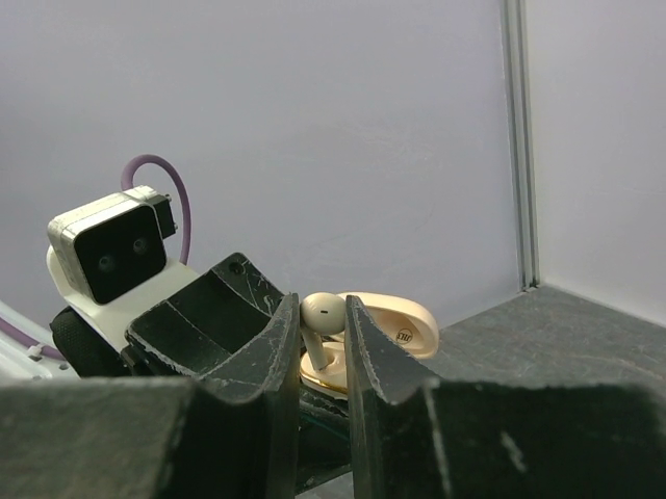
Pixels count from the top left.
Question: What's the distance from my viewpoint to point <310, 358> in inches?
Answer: approximately 6.1in

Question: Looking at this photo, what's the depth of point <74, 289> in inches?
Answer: approximately 7.8in

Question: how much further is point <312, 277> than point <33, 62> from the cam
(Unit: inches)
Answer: approximately 7.9in

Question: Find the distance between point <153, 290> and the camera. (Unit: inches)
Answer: approximately 8.2in

